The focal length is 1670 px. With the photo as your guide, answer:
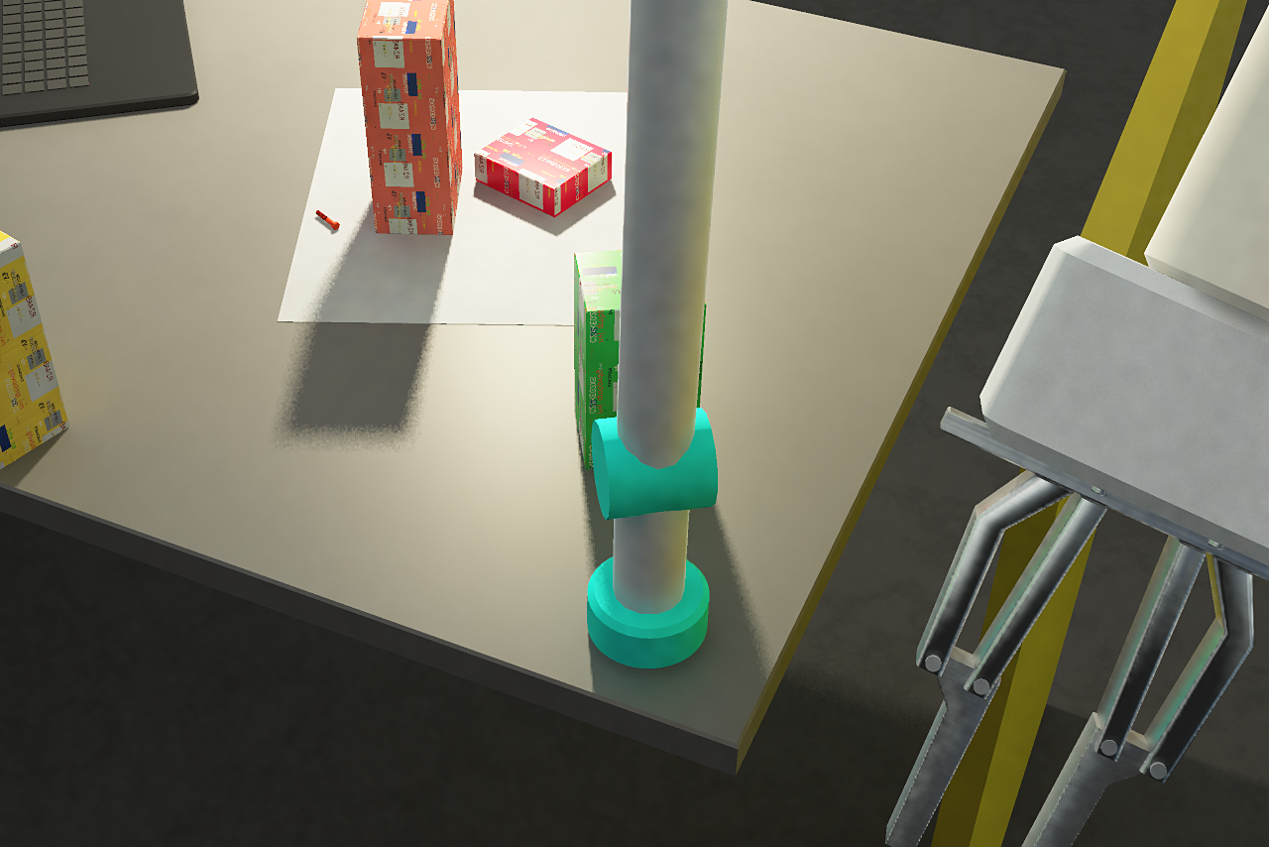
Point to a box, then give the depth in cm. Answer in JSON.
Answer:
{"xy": [543, 167], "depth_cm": 137.1}

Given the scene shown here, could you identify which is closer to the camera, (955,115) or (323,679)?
(955,115)

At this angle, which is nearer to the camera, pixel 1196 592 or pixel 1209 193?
pixel 1209 193

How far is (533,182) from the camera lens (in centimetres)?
135.8

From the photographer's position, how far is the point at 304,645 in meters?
2.155

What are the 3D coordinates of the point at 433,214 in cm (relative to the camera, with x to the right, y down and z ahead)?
(-15.9, -16.6, 133.0)

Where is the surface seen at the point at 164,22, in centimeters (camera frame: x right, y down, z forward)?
(-44.3, -37.7, 157.5)

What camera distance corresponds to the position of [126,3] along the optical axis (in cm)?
160.2

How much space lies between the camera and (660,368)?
2.838 feet

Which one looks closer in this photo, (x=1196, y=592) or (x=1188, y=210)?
(x=1188, y=210)

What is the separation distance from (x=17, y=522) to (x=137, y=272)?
114.4 cm

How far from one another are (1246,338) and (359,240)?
0.983 m

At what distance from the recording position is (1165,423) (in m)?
0.444

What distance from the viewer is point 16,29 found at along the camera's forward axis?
1.557 metres

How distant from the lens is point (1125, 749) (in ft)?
1.568

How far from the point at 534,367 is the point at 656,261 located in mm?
414

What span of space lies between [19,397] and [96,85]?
1.550ft

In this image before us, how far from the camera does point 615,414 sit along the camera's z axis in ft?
3.640
